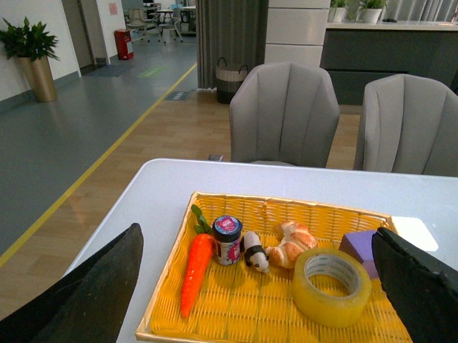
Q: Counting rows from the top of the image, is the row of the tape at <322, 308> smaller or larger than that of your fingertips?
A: The row number is larger for the tape at <322, 308>.
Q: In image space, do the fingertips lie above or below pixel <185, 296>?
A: The fingertips appear above pixel <185, 296> in the photo.
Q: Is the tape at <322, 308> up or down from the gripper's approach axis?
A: It's down in the gripper's frame.
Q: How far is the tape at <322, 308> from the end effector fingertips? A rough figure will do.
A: Around 358 millimetres to the tape at <322, 308>.
